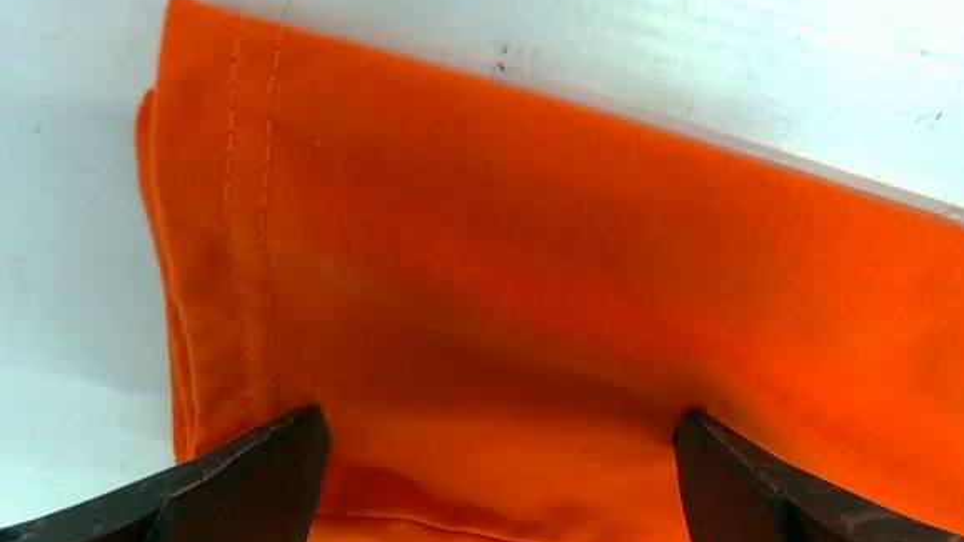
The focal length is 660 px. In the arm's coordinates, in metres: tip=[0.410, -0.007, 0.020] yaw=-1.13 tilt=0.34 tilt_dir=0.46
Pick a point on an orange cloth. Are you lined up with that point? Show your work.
Orange cloth: at (502, 279)
Spot straight below the gripper: (497, 426)
Offset right in the image ≈ 0.002 m
Offset up in the image ≈ 0.040 m
Image right, in the arm's axes = (cos(yaw), sin(yaw)) = (cos(-1.13), sin(-1.13)) = (0.427, -0.904)
Image up, in the arm's axes = (-sin(yaw), cos(yaw)) = (0.904, 0.427)
Move = offset right · image right + offset up · image up = 0.002 · (0.427, -0.904) + 0.040 · (0.904, 0.427) = (0.037, 0.015) m
New position = tip + move = (0.410, -0.007) + (0.037, 0.015) = (0.447, 0.008) m
Length of the move = √(0.037² + 0.015²) = 0.040 m
Lined up (within 0.02 m)? 0.040 ≥ 0.02, so no
